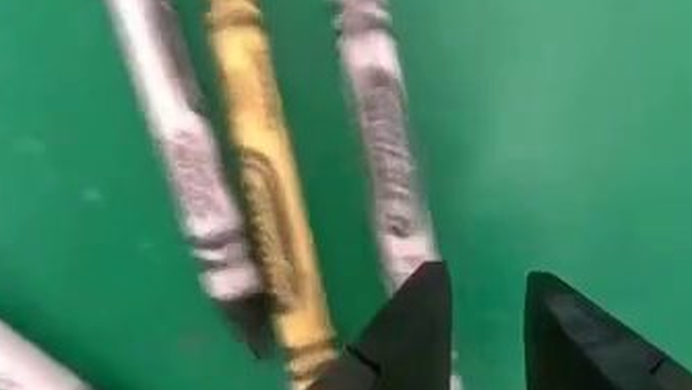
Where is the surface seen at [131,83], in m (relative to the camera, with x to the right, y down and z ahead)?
(-0.039, -0.020, 0.126)

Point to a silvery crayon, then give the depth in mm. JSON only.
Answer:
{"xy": [385, 133], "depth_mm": 120}

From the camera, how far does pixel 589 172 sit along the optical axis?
13.4 centimetres

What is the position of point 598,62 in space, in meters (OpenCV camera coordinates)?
(0.052, -0.027, 0.133)

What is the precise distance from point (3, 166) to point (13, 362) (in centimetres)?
3.5

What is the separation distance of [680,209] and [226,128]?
94 millimetres

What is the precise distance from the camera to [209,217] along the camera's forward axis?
118 mm

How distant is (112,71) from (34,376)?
55mm

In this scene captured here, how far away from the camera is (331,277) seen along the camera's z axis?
127 mm

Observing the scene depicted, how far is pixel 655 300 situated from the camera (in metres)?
0.134

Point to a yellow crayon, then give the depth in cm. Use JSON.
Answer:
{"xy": [255, 155], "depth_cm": 11.9}

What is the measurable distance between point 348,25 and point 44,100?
5.6 cm

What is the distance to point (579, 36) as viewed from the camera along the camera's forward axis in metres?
0.132

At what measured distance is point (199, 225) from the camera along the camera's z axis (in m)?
0.118

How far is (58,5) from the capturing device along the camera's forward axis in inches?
4.91

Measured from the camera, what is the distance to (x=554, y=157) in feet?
0.437
